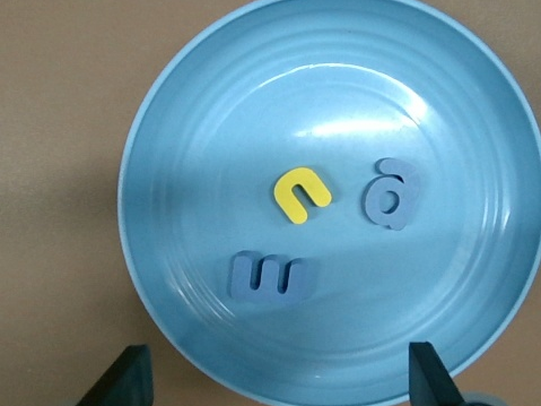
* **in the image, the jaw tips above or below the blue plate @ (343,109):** below
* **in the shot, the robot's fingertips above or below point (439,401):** above
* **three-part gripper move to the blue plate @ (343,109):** 2.8 cm right, 9.2 cm up and 6.0 cm forward
